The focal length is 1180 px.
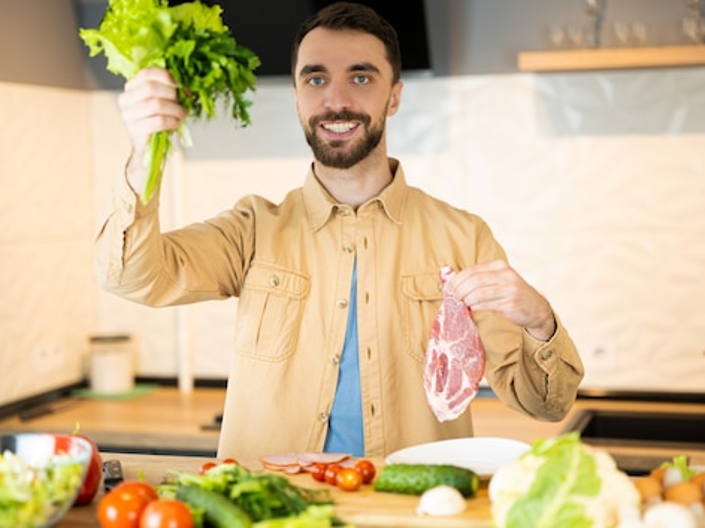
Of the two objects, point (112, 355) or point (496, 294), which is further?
point (112, 355)

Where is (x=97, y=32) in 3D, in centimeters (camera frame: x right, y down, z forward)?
(-43, -40, 201)

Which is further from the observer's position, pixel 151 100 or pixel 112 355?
pixel 112 355

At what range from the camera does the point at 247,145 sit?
4.16 meters

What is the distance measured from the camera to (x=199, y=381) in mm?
4281

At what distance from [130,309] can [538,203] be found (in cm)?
154

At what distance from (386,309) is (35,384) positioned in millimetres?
1780

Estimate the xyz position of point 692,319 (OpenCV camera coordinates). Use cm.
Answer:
(110, 18, 381)

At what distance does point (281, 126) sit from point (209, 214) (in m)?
0.41

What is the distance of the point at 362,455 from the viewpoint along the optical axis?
2601mm

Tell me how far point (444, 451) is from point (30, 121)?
2283mm

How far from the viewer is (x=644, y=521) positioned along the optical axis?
169cm

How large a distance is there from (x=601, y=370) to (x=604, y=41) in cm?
107

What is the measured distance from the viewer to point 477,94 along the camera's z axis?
393 centimetres

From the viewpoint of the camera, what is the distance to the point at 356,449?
2.60 metres

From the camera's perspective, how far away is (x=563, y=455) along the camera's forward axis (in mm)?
1707

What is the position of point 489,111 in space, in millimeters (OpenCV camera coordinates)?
(454, -508, 3920)

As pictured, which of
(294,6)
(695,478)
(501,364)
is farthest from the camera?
(294,6)

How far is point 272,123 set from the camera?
4129 mm

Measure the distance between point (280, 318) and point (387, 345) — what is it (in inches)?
9.9

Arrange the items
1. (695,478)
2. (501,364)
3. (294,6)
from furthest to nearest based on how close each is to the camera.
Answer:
(294,6) > (501,364) > (695,478)

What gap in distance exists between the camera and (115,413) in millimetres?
3877

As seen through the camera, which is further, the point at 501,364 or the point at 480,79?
the point at 480,79
